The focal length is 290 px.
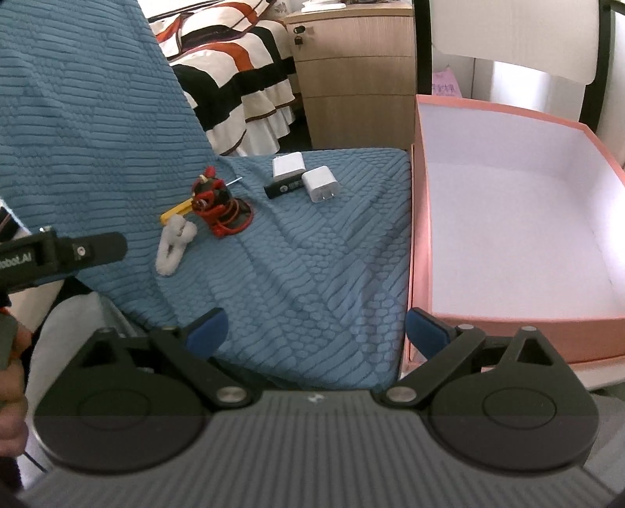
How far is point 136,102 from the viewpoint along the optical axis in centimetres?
35.2

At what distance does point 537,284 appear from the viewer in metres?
0.281

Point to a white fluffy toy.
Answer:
(174, 244)

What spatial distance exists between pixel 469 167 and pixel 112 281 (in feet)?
1.891

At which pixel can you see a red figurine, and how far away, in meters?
[217,203], 0.378 meters

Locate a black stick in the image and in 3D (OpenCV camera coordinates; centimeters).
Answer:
(284, 188), at (-5.6, -8.5, 43.8)

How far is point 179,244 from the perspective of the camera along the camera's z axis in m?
0.391

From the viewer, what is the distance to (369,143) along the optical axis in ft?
3.615

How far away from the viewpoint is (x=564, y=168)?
364 mm

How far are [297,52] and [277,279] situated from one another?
845mm

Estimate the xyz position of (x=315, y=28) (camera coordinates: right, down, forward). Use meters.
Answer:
(-0.017, -0.696, 0.748)

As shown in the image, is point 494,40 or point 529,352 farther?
point 494,40

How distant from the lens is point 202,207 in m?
0.375

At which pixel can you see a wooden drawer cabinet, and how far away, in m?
(352, 74), 0.871 m

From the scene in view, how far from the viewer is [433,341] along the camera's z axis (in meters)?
0.100

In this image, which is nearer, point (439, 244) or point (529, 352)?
point (529, 352)

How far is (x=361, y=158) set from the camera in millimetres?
474

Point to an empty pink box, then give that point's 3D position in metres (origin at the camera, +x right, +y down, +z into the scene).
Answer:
(516, 219), at (0.281, -0.036, 0.348)

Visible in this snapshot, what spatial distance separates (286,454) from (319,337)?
0.857ft

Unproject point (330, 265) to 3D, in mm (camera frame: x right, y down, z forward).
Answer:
(11, 25, 350)

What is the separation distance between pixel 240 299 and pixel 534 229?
0.412 m

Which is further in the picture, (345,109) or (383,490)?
(345,109)

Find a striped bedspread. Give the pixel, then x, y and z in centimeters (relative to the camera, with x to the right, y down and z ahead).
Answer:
[234, 82], at (-22.8, -42.9, 66.0)
